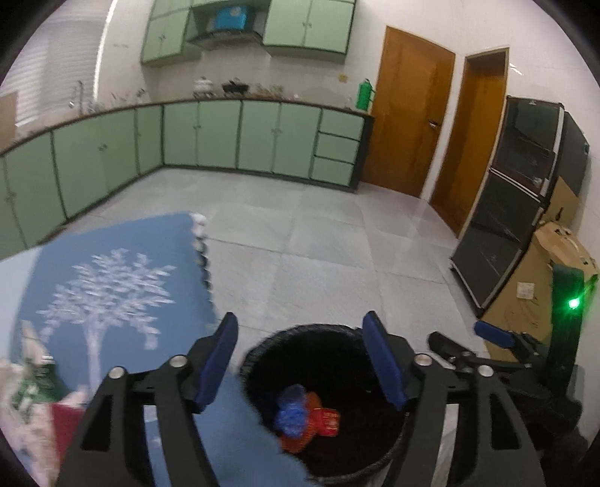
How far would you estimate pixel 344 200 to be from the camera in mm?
1901

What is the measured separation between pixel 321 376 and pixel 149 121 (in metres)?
2.47

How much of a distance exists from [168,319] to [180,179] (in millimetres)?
2060

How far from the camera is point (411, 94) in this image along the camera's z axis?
1838 mm

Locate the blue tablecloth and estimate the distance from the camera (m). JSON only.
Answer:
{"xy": [113, 277], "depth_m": 0.217}

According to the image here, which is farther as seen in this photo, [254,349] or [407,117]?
[407,117]

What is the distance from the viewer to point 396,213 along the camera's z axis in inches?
74.20

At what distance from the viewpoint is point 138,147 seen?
160.1 centimetres

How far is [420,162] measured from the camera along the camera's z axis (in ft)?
7.45

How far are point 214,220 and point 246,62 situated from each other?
6.421 feet

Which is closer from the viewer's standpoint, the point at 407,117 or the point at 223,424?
the point at 223,424

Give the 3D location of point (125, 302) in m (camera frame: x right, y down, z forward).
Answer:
(-0.192, 0.053, 0.195)

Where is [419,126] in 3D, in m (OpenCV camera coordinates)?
(1.334, -1.439, 2.036)

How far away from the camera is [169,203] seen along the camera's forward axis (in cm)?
144.8

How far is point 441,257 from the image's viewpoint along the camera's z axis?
55.11 inches

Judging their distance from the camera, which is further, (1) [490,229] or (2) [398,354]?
(1) [490,229]

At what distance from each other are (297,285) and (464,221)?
1923mm

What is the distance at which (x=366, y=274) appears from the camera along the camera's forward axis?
3.677 feet
